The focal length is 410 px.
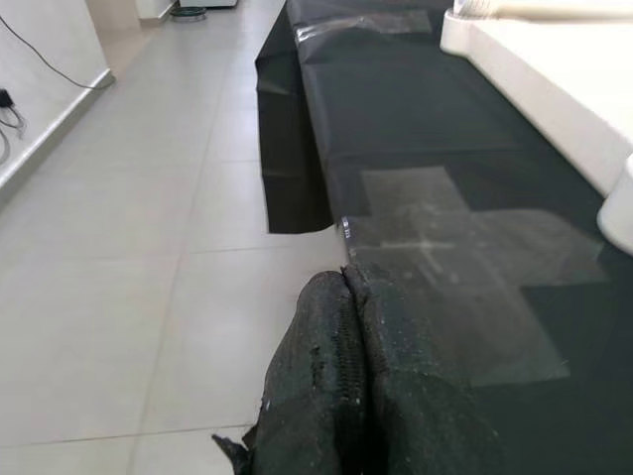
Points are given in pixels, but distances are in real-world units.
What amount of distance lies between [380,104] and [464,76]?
12.5 cm

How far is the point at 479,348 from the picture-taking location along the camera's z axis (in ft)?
0.644

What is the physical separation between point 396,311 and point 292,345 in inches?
0.76

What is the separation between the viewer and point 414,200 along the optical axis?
29.1cm

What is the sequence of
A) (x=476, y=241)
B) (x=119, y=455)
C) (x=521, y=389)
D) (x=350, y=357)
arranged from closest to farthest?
(x=350, y=357) < (x=521, y=389) < (x=476, y=241) < (x=119, y=455)

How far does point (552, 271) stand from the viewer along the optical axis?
0.758 feet

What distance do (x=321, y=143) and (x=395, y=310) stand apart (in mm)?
302

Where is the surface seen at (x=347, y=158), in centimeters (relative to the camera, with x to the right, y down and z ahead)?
(2.6, -6.5, 33.5)

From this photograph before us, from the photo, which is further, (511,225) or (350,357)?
(511,225)

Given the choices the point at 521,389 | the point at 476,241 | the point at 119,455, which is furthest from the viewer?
the point at 119,455

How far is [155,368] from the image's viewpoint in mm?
910

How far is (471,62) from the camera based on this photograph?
483mm

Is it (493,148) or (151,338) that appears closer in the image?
(493,148)

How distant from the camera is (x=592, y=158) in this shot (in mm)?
290

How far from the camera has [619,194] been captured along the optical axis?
23.8 centimetres

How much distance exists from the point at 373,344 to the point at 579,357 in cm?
17.3

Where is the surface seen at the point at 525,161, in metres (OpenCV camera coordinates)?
(0.168, -0.061, 0.323)

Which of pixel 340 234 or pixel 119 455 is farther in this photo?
pixel 119 455

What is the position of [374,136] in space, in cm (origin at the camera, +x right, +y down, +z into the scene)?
(5.2, -9.0, 36.2)

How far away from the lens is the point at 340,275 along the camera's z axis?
0.090 meters

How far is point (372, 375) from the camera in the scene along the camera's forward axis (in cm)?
6.3

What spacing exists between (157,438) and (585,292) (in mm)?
828

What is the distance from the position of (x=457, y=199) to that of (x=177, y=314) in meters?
0.888
